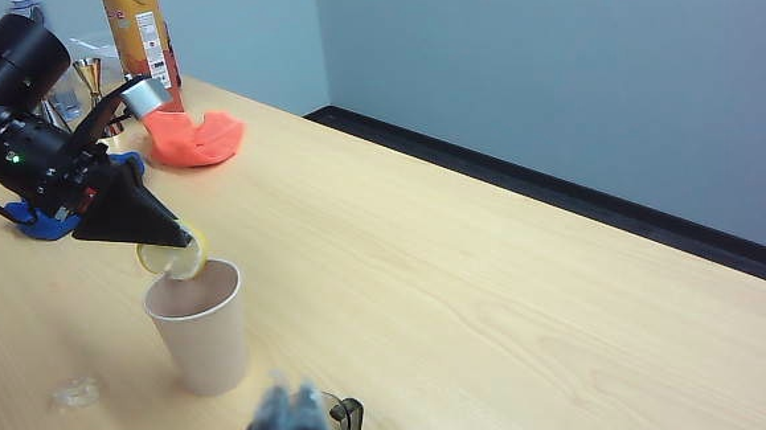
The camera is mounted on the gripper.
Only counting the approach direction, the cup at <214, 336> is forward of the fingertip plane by 264 millimetres.
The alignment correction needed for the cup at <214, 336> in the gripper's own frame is 102 millimetres to the left and 277 millimetres down.
